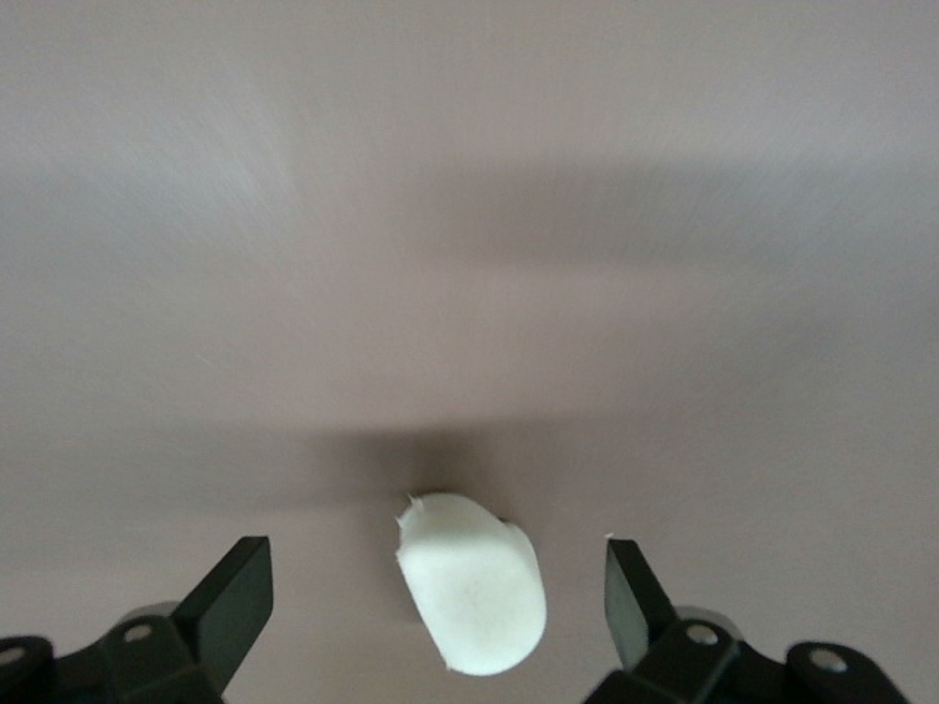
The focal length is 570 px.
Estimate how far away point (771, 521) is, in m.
0.217
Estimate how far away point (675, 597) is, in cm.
22.7
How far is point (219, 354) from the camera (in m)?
0.190
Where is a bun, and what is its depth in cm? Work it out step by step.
Position in the image: (473, 581)
Edges: (437, 493), (513, 666)
Apparent size = √((513 - 437)² + (666 - 493)²) = 189 px
Real size ≈ 6.3 cm
Depth = focal length · real size / apparent size = 570 · 6.3 / 189 = 19.0 cm
